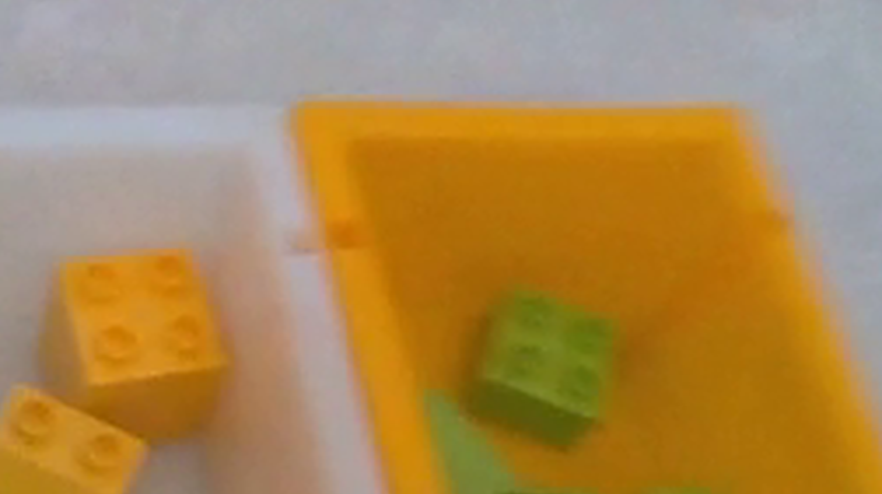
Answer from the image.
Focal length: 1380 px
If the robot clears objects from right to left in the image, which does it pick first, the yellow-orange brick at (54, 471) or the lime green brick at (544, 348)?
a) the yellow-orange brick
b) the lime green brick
b
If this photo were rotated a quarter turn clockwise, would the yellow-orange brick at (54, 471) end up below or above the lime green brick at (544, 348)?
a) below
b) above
b
